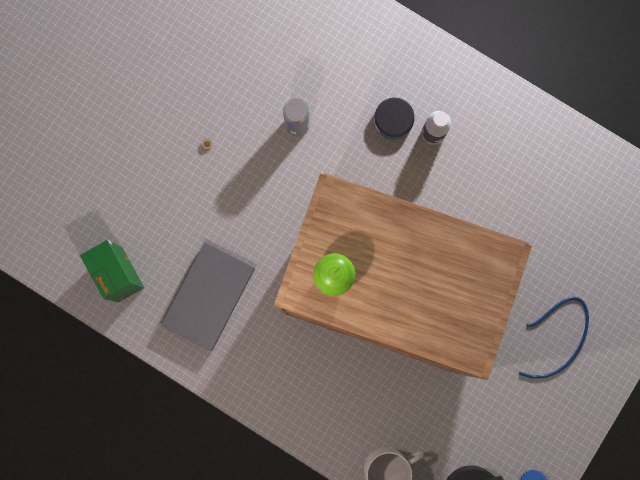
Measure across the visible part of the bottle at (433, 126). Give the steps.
Physical size ≈ 4.9 cm
Endpoints: (425, 122), (446, 133)
Size in pixels = √((446 - 425)² + (133 - 122)²) = 24 px
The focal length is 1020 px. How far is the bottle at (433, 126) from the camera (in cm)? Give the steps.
Distance = focal length × physical size / size in pixels = 1020 × 4.9 / 24 = 208.2 cm
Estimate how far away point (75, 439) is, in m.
3.021
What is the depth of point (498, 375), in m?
2.139
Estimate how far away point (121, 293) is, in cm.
205.7
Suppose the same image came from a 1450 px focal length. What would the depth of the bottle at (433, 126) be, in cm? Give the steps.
Distance = focal length × physical size / size in pixels = 1450 × 4.9 / 24 = 296.0 cm
